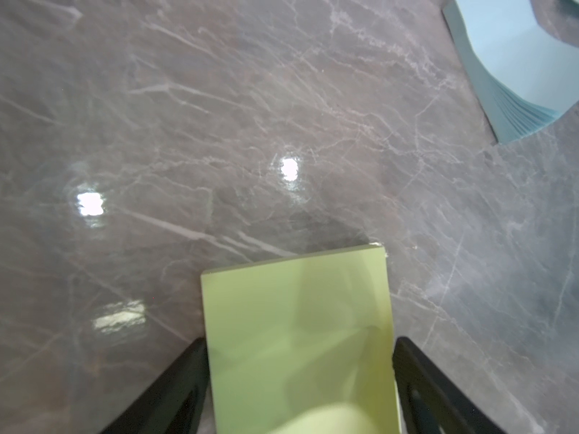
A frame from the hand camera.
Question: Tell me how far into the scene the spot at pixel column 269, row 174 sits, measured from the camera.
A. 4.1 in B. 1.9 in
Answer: A

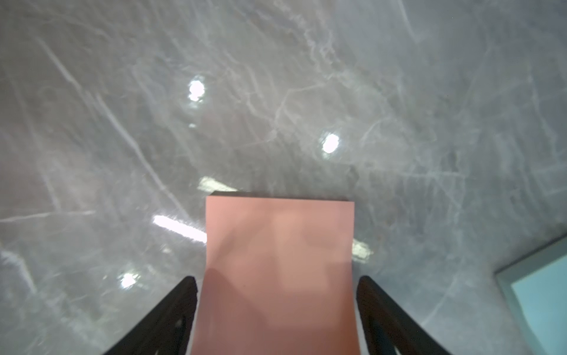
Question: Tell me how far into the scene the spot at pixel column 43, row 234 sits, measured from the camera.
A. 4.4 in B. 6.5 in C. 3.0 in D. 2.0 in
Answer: A

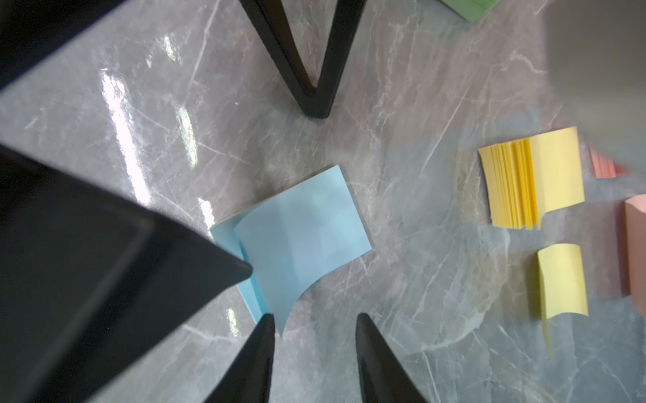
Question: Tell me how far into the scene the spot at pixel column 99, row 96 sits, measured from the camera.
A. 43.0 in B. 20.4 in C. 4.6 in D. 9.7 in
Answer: C

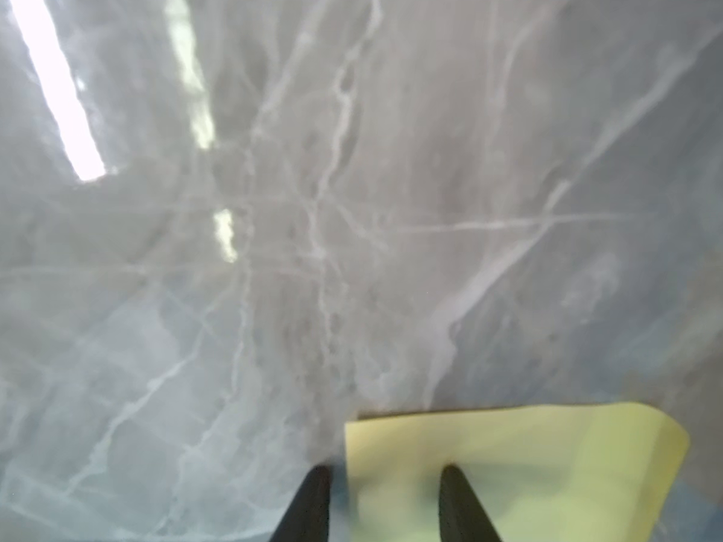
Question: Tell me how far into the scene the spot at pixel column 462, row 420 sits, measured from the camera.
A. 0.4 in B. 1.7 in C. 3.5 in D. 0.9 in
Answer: C

